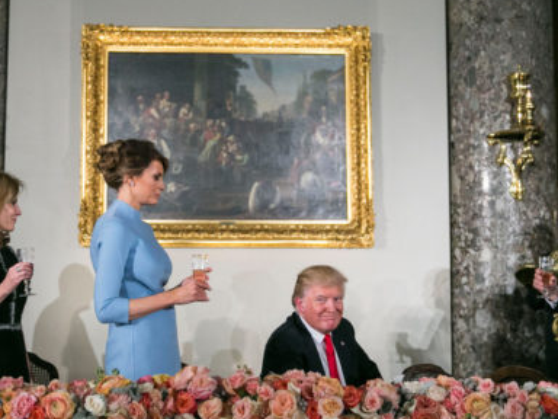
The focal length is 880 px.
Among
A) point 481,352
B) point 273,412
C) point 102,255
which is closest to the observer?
point 273,412

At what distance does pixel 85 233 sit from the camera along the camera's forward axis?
584 cm

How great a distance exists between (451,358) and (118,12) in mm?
3304

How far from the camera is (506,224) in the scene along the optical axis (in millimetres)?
5827

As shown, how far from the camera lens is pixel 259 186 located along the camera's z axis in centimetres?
603

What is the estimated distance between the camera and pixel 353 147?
6049 mm

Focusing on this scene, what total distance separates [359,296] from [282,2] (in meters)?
2.12

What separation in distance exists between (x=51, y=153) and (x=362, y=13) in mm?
2368

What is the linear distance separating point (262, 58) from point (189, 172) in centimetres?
95

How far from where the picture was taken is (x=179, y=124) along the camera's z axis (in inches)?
238

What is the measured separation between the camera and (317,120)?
6.11 meters

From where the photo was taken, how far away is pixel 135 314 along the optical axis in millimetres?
3466

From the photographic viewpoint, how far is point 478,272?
5835 mm

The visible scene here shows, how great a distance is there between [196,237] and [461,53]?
7.19 ft

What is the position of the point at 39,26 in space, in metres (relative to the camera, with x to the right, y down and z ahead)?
(-1.65, -1.26, 6.01)

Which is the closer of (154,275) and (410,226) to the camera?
(154,275)

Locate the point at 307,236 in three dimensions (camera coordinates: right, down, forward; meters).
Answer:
(0.19, 0.18, 5.98)

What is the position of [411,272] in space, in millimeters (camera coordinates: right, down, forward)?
(902, 429, 6013)

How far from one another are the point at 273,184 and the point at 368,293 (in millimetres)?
980

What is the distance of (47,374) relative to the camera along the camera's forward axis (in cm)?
513

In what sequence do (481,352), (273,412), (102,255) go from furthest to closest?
(481,352) → (102,255) → (273,412)

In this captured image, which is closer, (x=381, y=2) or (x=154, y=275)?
(x=154, y=275)

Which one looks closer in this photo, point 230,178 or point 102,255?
point 102,255
